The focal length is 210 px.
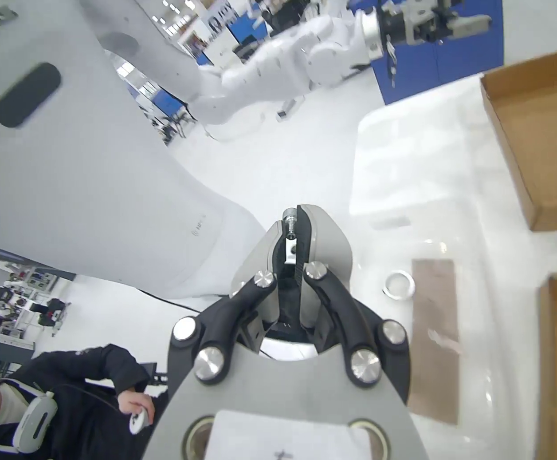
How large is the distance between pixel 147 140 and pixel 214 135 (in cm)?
363.6

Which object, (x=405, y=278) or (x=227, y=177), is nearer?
(x=405, y=278)

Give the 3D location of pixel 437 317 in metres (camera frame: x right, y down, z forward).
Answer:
(0.229, 0.125, 0.296)

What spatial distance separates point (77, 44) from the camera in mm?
183

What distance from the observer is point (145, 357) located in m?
1.896

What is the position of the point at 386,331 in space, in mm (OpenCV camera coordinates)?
(36, 33, 70)

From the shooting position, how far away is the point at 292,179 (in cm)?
190.8

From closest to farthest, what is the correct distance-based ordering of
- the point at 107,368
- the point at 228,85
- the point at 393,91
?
the point at 228,85
the point at 107,368
the point at 393,91

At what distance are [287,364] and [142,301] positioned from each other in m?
2.936

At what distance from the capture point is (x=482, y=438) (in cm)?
21.4

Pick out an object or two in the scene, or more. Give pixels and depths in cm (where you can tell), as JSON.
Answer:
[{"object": "ring", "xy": [398, 284]}, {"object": "small metal bolt", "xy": [290, 219], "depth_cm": 12.6}]

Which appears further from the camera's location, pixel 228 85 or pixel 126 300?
pixel 126 300

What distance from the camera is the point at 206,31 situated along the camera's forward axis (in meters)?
3.805

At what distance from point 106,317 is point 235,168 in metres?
2.609

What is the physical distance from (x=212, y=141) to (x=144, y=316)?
8.868 feet

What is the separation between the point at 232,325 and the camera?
72 mm

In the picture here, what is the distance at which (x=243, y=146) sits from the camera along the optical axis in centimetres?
279.6

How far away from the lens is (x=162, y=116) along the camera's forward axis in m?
3.921
